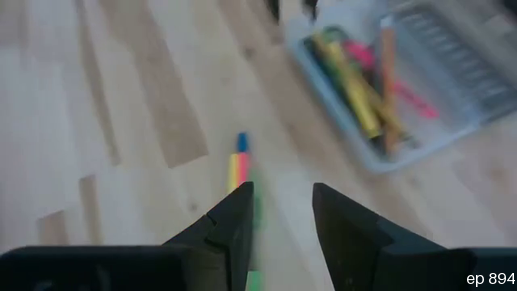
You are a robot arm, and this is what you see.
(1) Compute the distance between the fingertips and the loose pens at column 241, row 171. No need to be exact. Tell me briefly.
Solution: approx 0.17 m
